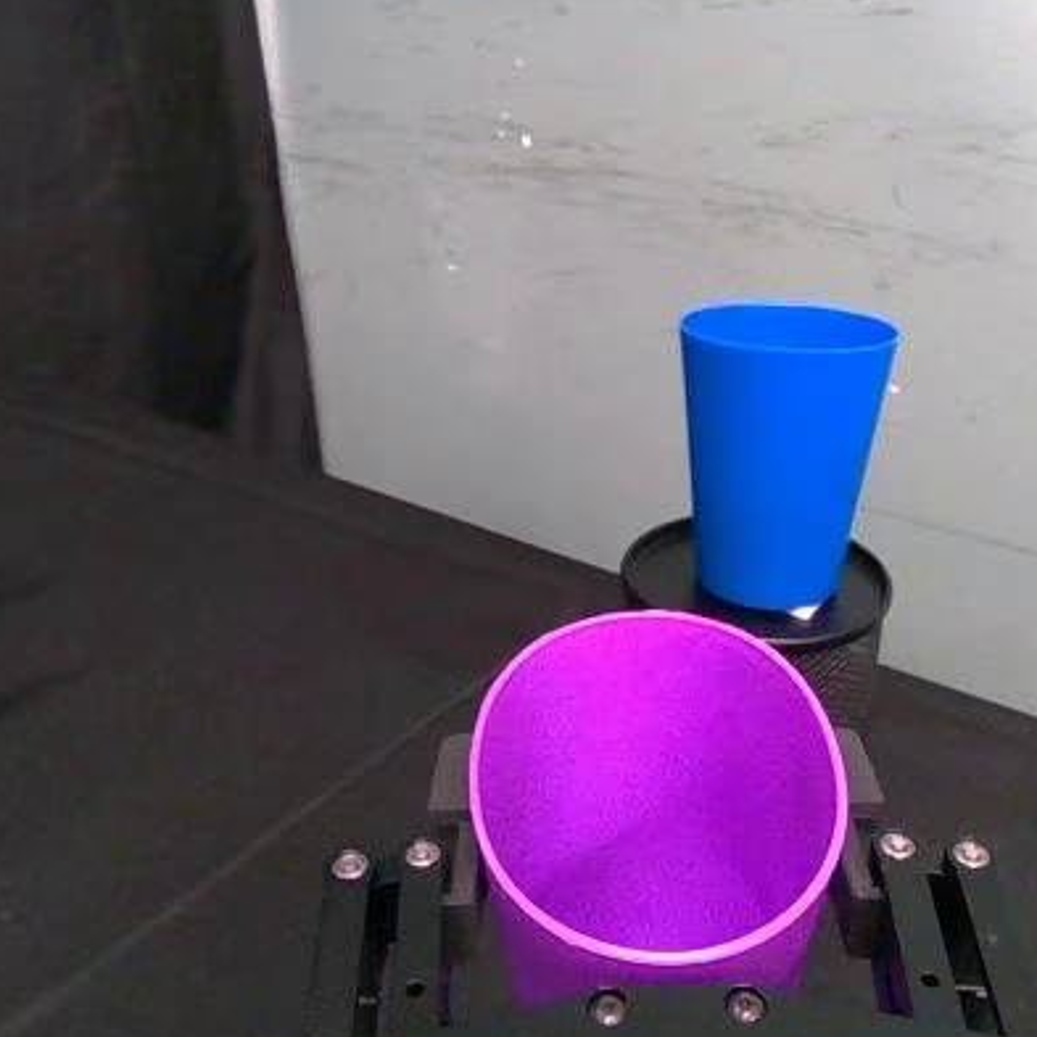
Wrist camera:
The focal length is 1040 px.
Which is farther from the spot the photo was taken from, the purple cup at pixel column 655, row 755 or the blue cup at pixel column 782, row 378?
=> the blue cup
From this photo, how wide is the blue cup at pixel column 782, row 378, in millimetres?
=> 50 mm
